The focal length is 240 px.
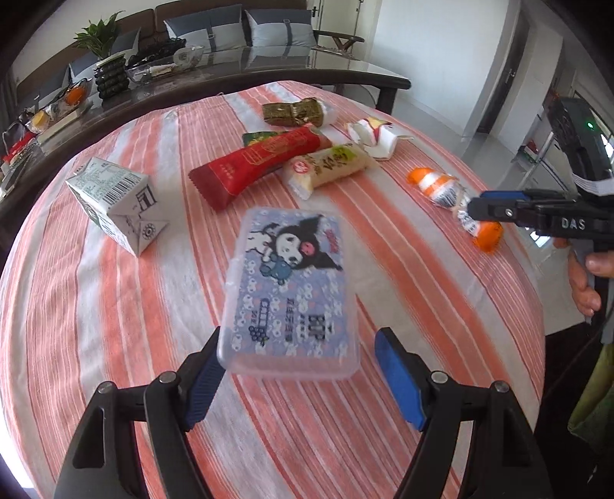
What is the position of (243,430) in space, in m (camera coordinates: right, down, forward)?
(-0.030, 0.084, 0.095)

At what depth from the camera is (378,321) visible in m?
0.134

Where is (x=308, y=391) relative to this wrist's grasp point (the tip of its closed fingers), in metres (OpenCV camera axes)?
(0.003, 0.031, -0.021)

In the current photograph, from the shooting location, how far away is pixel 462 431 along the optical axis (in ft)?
0.310

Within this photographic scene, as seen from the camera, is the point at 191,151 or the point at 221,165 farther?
the point at 191,151

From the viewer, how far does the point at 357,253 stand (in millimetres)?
160

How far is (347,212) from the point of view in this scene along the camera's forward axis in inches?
7.12

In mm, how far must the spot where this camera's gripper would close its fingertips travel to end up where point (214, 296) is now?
55

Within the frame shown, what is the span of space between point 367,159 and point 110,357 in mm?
262

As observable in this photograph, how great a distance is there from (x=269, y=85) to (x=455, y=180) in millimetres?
367

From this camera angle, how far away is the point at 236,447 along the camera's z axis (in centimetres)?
8.9

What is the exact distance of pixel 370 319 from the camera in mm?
134

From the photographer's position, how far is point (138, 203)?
0.401ft

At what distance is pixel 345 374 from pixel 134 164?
288 millimetres

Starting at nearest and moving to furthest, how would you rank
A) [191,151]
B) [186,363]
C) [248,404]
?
[186,363], [248,404], [191,151]

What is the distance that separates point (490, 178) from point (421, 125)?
714mm

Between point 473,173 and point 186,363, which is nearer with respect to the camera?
point 186,363

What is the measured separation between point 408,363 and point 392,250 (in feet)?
0.330

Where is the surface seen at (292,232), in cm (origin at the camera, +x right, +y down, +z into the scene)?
(-0.5, -1.5, 11.0)

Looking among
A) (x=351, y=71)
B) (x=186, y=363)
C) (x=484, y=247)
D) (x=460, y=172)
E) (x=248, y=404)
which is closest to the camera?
(x=186, y=363)

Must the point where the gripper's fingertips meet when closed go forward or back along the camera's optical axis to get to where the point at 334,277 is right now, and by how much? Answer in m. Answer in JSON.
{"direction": "back", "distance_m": 0.031}

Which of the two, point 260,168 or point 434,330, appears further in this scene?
point 260,168

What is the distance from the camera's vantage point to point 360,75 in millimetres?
457

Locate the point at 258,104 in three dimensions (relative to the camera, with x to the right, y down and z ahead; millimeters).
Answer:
(-69, -248, 298)

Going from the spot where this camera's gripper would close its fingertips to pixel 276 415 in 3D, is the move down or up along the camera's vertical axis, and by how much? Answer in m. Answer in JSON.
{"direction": "down", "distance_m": 0.041}

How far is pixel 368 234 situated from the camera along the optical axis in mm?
171

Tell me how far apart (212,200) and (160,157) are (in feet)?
0.415
